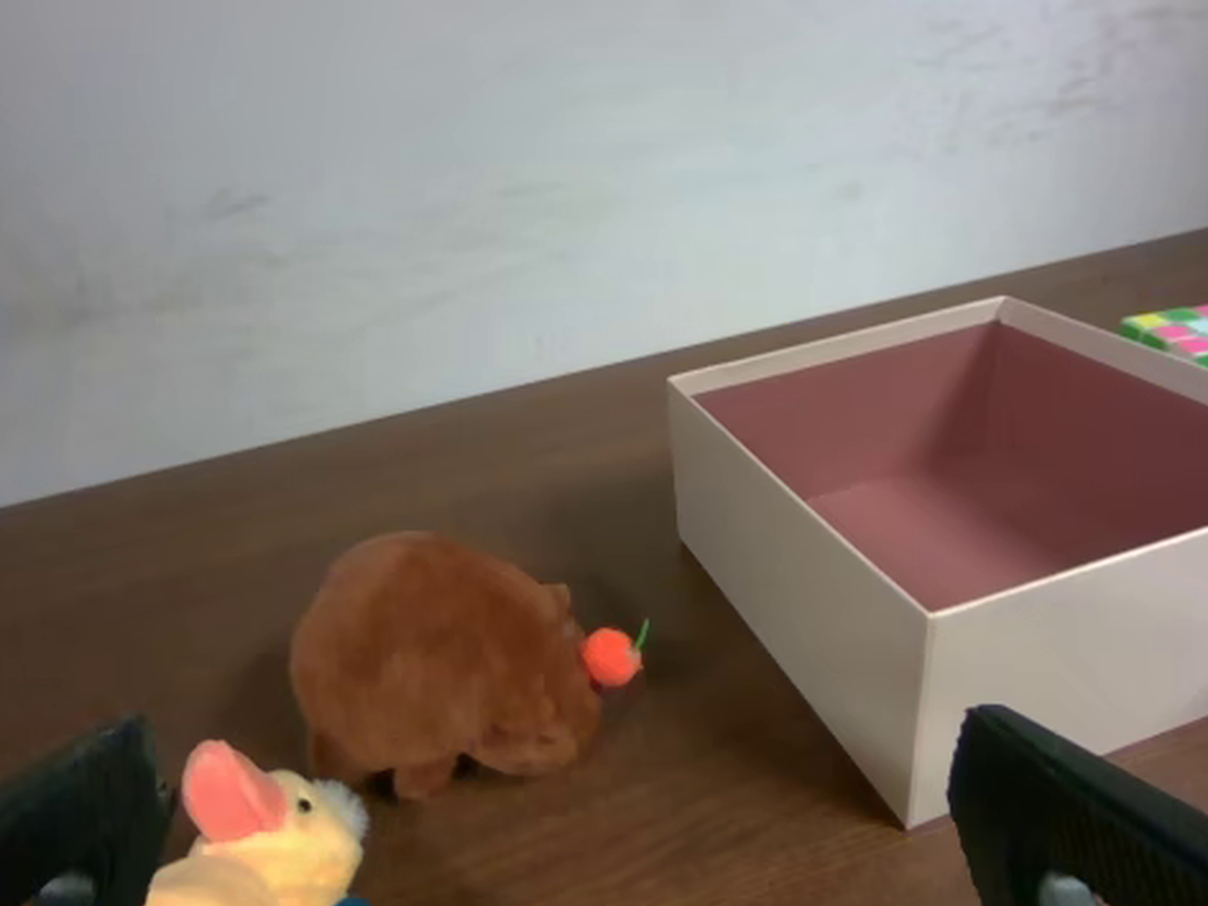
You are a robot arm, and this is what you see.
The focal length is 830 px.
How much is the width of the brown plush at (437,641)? 10.6 cm.
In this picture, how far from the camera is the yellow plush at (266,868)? 23.9 cm.
